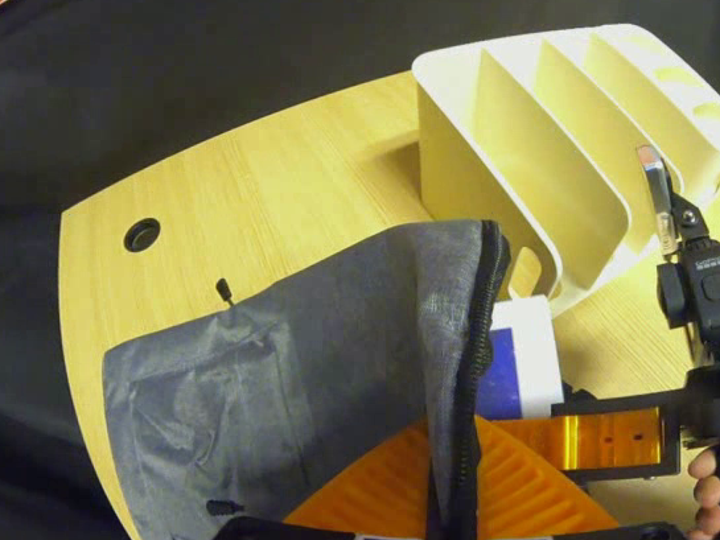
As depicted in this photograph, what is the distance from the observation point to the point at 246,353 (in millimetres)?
339

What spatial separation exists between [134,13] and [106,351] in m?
0.42

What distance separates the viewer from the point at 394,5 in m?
0.49

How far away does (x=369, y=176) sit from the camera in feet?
1.62

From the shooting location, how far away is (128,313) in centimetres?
42.2

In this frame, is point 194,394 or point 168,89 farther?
point 168,89

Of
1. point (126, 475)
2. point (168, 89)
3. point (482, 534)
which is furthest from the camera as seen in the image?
point (168, 89)

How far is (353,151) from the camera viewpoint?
1.710ft

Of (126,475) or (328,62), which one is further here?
(328,62)

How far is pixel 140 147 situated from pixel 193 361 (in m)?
0.36

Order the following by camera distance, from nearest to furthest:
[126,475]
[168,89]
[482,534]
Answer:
[482,534]
[126,475]
[168,89]

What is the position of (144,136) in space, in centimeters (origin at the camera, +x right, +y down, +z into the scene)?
(-30.8, -19.9, 50.6)

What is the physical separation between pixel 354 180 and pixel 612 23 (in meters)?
0.57

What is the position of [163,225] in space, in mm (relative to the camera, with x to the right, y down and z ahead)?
(-249, -59, 487)

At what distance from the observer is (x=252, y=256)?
0.45 metres

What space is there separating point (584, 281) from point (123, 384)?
460 mm

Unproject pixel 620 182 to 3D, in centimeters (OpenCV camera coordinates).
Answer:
(25.6, -9.9, 35.4)

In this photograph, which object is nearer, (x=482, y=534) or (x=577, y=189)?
(x=482, y=534)

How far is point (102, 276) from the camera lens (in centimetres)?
45.4

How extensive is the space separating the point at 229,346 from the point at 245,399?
0.05 meters

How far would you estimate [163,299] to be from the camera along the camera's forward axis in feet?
1.41

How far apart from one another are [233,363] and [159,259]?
7.95 inches

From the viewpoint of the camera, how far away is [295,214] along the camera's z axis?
47.4 centimetres
